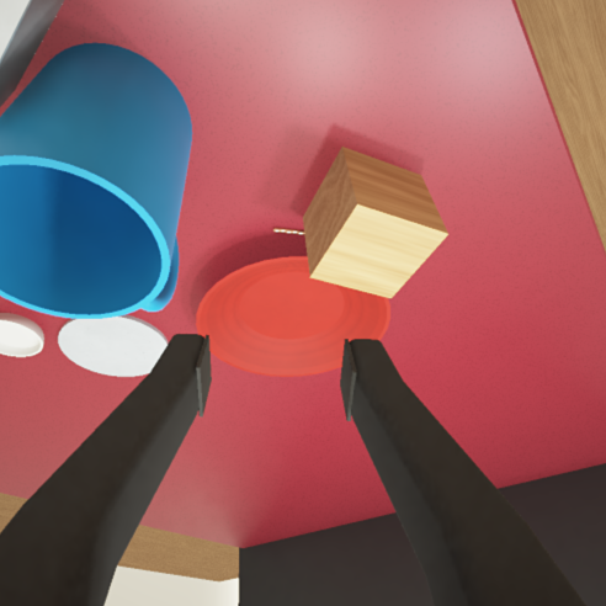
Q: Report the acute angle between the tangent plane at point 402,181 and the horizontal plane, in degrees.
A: 90
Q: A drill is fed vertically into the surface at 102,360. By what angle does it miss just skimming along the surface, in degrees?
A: 90
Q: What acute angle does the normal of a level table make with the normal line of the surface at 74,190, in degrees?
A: 89
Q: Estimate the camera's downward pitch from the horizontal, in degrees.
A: 40
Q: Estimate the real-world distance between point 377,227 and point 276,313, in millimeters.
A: 159
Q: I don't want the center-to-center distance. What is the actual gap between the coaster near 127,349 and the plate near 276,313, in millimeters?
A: 48
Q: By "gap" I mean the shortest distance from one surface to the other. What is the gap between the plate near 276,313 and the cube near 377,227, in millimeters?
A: 11
